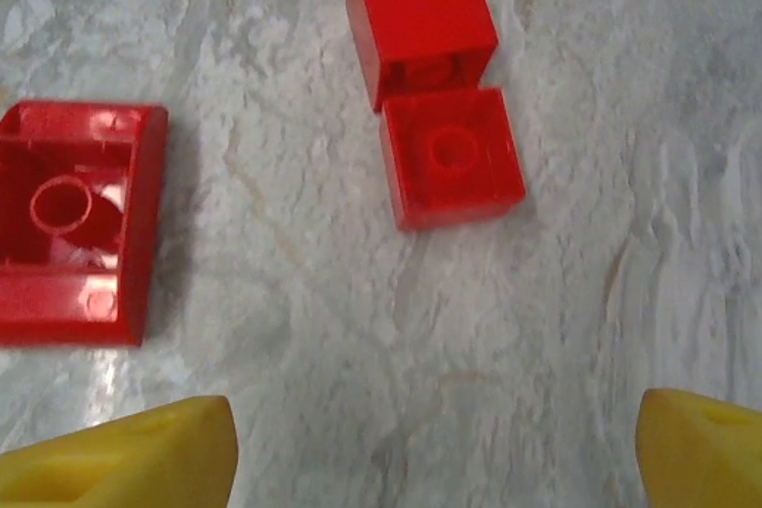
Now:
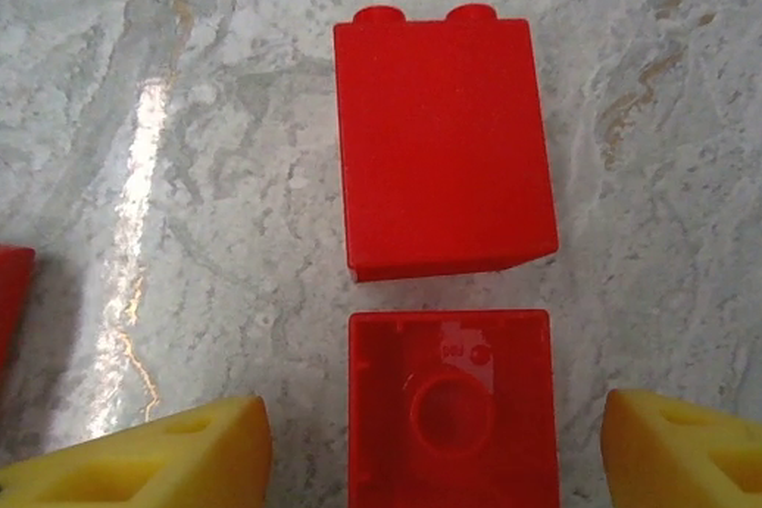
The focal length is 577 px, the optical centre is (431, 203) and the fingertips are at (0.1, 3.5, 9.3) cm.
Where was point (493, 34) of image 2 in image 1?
out of view
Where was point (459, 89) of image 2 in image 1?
out of view
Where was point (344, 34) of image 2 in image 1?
out of view
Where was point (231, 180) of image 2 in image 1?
[283, 62]
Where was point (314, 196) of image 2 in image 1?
[339, 66]
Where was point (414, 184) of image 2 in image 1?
[410, 16]
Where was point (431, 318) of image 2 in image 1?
[432, 97]
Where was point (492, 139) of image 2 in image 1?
out of view
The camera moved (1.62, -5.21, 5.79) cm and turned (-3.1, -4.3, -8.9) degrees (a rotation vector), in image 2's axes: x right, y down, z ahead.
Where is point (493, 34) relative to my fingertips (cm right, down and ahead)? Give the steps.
Same point in image 1: out of view, so can't triangulate
Depth by eye ≈ 9.2 cm
Right of the camera = (x − centre x) × depth ÷ focal length = (493 − 431) × 9.2 ÷ 577 = 1.0 cm
Down from the camera = (y − centre y) × depth ÷ focal length = (34 − 203) × 9.2 ÷ 577 = -2.7 cm
From the fingertips = (right, down, depth) − fingertips = (1.0, -2.7, 9.2) − (0.1, 3.5, 9.3) = (0.9, -6.2, -0.1) cm
Would the fingertips close on that exact spot? no
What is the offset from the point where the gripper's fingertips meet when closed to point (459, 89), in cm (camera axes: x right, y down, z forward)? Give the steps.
Same point in image 1: out of view, so can't triangulate
Depth by eye ≈ 8.9 cm
Right of the camera = (x − centre x) × depth ÷ focal length = (459 − 431) × 8.9 ÷ 577 = 0.4 cm
Down from the camera = (y − centre y) × depth ÷ focal length = (89 − 203) × 8.9 ÷ 577 = -1.8 cm
From the fingertips = (right, down, depth) − fingertips = (0.4, -1.8, 8.9) − (0.1, 3.5, 9.3) = (0.3, -5.3, -0.4) cm
Would the fingertips close on that exact spot? no
